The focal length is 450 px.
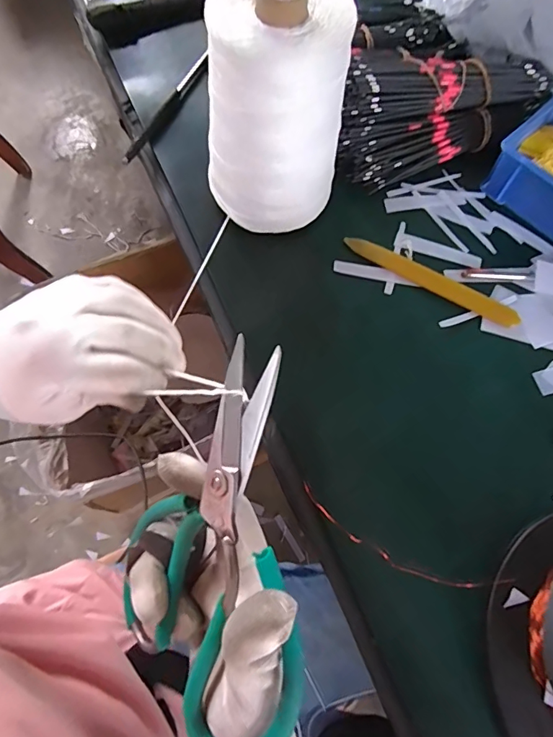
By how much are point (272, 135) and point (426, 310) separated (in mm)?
191

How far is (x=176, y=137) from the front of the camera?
453mm

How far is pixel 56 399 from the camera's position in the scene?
0.266 m

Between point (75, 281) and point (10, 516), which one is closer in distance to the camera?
point (75, 281)

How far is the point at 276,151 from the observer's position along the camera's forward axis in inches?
13.16

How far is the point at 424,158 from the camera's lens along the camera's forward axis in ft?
1.435

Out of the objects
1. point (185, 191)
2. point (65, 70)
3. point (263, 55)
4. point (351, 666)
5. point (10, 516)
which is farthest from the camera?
point (65, 70)

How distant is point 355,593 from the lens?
31.7 centimetres

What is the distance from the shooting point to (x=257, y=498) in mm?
1107

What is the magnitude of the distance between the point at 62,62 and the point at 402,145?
1.665 meters

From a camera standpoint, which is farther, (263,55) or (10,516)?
(10,516)

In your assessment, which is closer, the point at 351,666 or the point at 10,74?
the point at 351,666

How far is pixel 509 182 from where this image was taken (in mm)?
416

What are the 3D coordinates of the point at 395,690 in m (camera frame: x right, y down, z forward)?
(0.079, 0.215, 0.303)

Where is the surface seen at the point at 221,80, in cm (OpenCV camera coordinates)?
(-3.7, -19.5, 30.7)

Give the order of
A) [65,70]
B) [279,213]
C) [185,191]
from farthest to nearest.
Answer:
[65,70], [185,191], [279,213]

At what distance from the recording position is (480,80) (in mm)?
413

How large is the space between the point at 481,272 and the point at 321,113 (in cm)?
20.2

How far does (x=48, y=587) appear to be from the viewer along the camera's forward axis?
1.460 ft

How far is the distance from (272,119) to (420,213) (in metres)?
0.191

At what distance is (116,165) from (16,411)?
53.89 inches

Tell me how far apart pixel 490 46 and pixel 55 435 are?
714 millimetres

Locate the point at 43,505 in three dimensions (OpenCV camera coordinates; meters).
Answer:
(-0.544, 0.320, 1.057)
